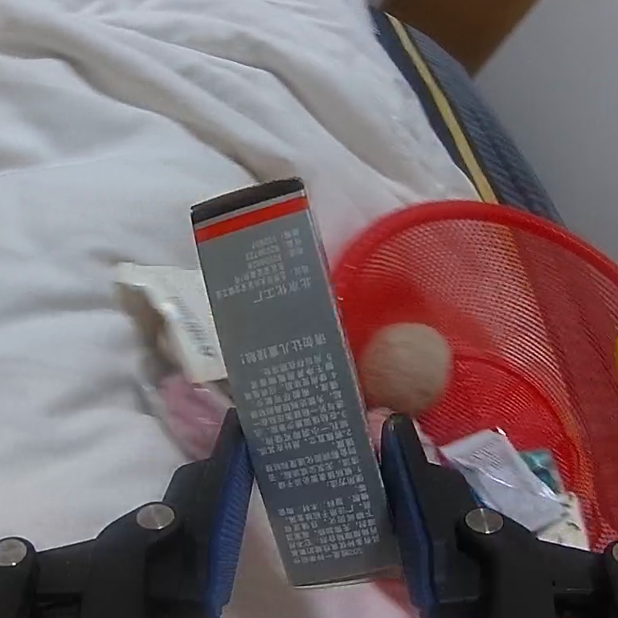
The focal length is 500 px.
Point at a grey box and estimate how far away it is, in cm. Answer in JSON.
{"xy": [294, 386], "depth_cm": 10.5}
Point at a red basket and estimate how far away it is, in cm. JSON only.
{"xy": [526, 303], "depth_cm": 41.0}
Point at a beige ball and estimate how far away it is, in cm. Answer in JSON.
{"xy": [406, 365], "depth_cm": 32.5}
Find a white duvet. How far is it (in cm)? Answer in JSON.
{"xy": [138, 45], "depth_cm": 33.3}
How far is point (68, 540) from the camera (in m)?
0.155
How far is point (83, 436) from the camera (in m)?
0.184
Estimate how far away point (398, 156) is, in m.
0.530
